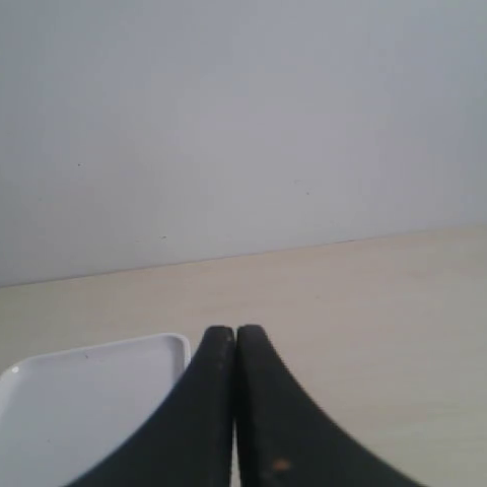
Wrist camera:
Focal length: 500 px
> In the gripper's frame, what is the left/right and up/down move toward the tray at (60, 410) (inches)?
Left: 5.9 in, down: 9.4 in
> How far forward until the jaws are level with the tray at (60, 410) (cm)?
26.4 cm
